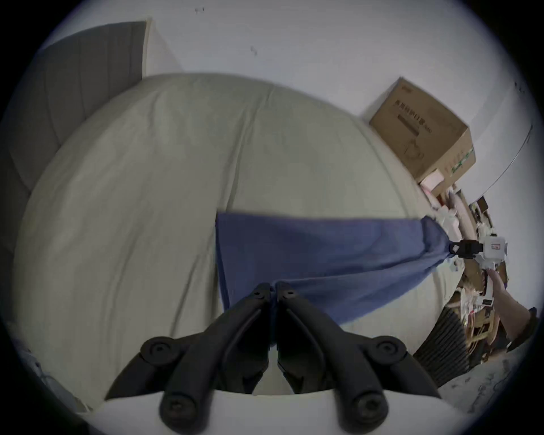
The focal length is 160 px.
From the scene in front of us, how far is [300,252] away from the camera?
0.20 metres

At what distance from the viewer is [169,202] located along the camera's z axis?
0.18 metres

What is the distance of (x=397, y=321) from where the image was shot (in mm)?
185

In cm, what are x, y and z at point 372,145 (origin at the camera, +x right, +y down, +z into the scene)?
(45.1, -32.9, 59.2)

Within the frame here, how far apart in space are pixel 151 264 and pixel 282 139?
342 millimetres

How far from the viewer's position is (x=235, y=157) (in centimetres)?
25.8

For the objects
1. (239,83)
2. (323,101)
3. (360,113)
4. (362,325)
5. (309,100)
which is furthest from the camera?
(360,113)

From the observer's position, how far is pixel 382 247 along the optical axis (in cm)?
25.1

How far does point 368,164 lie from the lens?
43.7cm

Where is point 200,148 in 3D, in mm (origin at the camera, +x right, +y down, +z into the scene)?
(-125, -122, 246)

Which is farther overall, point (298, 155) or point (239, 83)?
point (239, 83)

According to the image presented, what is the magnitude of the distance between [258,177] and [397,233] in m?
0.32

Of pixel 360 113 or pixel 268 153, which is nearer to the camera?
pixel 268 153

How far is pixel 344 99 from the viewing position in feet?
2.62

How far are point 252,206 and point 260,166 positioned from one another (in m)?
0.09

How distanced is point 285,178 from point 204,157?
0.14 m

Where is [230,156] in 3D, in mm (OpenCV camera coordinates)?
(-72, -105, 256)

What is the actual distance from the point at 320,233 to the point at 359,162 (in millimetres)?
331

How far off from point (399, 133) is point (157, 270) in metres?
1.24

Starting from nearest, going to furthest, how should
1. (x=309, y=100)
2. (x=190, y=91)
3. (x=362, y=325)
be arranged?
(x=362, y=325) → (x=190, y=91) → (x=309, y=100)

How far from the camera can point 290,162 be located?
298 millimetres

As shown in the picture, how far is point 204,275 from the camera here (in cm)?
15.4

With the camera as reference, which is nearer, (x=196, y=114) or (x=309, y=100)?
(x=196, y=114)
